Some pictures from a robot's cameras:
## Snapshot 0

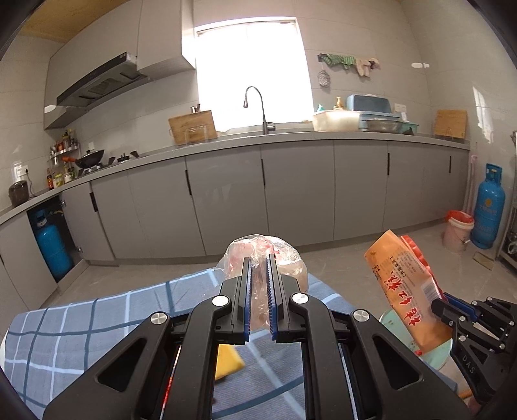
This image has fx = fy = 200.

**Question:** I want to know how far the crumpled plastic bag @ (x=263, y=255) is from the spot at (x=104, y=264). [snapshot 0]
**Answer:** Roughly 182.9 centimeters in a straight line.

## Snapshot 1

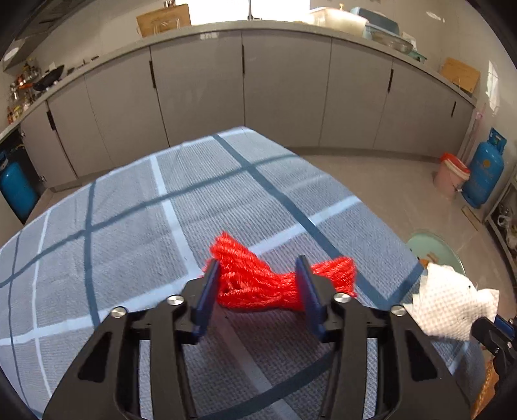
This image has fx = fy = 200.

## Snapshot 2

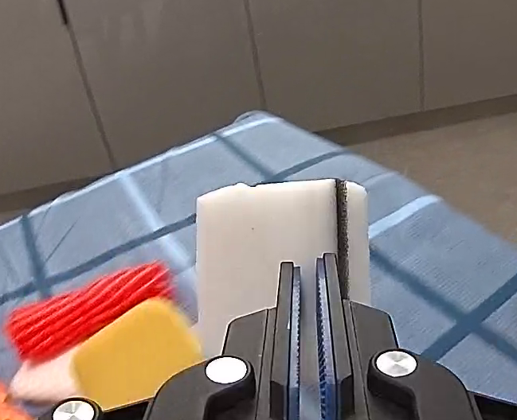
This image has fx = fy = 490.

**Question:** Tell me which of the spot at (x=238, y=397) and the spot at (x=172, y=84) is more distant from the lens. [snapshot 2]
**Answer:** The spot at (x=172, y=84) is further away.

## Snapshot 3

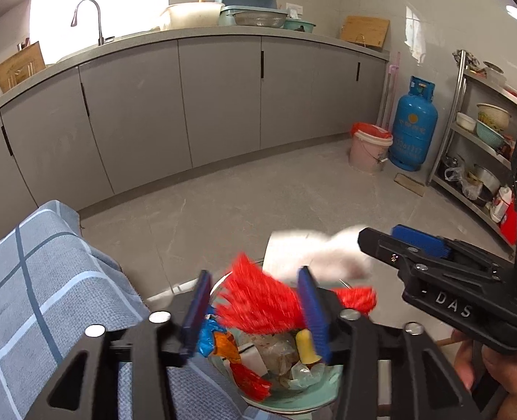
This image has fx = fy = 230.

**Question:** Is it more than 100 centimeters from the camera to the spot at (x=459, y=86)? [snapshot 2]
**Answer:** Yes.

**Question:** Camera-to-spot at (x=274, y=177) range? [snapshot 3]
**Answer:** Looks like 121.5 centimeters.

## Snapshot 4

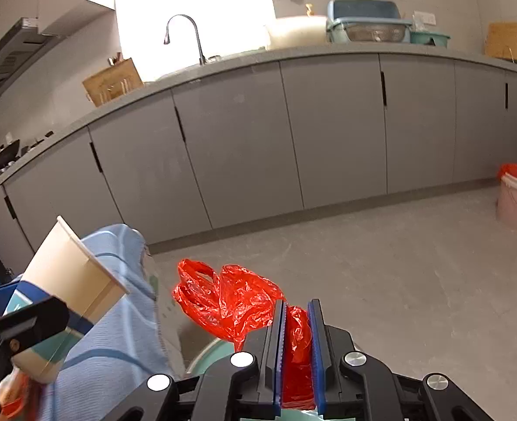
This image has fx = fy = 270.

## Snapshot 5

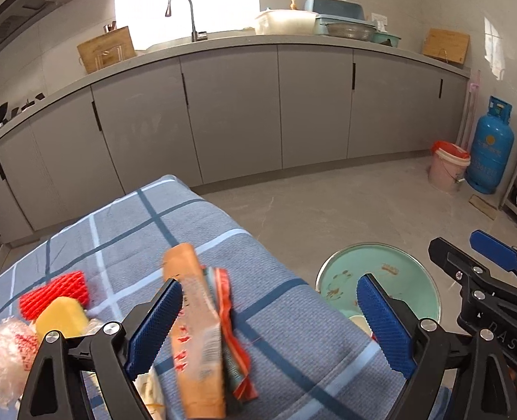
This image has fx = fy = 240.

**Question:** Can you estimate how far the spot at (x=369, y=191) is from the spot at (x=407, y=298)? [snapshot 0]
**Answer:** The distance is about 115.2 centimeters.

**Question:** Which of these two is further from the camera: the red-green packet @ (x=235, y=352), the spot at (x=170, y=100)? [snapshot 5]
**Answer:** The spot at (x=170, y=100), I'd say.

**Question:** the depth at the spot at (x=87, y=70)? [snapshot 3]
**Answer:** Somewhere near 56.2 centimeters.

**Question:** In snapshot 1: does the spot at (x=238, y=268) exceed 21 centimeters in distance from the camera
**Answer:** No.

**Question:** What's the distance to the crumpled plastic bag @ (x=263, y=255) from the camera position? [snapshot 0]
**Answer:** About 12.2 centimeters.

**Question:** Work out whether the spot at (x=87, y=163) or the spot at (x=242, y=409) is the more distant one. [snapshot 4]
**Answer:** The spot at (x=87, y=163), it's more distant.

